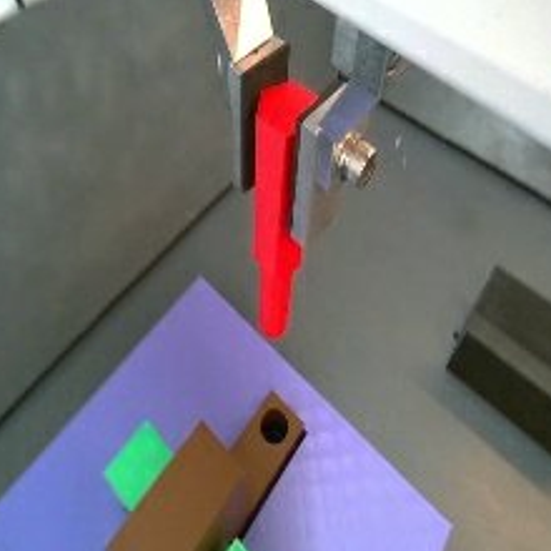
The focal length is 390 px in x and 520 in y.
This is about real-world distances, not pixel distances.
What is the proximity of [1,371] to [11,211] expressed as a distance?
0.336ft

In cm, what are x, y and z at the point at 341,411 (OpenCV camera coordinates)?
(5.7, 8.9, 34.2)

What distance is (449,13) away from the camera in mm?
64

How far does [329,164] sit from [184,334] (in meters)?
0.221

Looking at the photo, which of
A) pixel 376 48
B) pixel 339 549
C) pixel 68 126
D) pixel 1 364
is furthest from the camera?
pixel 68 126

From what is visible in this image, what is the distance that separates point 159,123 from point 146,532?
0.318 meters

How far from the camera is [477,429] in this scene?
1.117 ft

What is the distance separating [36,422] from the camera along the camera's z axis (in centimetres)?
32.4

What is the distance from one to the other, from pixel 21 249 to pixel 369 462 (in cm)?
31.2

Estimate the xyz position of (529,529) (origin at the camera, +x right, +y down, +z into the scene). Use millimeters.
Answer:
(193, 145, 305)

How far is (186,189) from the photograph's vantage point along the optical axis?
0.424 metres

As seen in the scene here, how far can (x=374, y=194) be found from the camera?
472 mm

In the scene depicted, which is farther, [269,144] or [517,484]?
[517,484]

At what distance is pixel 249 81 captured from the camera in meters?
0.134

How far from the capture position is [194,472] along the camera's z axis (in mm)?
182

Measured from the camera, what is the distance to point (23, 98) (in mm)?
329

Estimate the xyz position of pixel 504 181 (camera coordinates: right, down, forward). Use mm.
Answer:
(281, -87, 491)

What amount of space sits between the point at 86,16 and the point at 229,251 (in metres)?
0.218

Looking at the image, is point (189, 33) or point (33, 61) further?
point (189, 33)

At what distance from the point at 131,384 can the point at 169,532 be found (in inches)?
5.28

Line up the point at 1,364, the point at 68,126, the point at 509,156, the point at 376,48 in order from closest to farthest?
the point at 376,48 → the point at 1,364 → the point at 68,126 → the point at 509,156

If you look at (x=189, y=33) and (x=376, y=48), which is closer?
(x=376, y=48)

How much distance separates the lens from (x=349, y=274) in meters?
0.414
